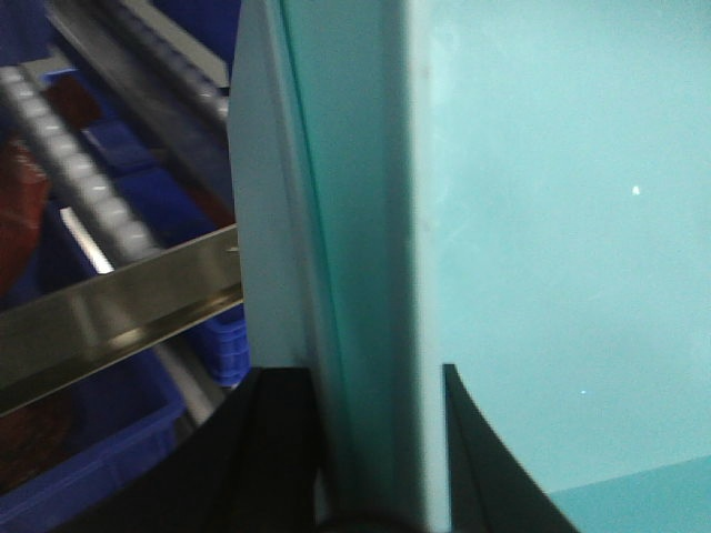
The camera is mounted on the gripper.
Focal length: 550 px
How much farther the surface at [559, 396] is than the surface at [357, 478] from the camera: 11 cm.
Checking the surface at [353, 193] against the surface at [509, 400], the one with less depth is the surface at [353, 193].
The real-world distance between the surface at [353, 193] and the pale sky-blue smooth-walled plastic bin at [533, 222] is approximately 13 cm.
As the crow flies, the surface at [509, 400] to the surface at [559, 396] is 2 cm.
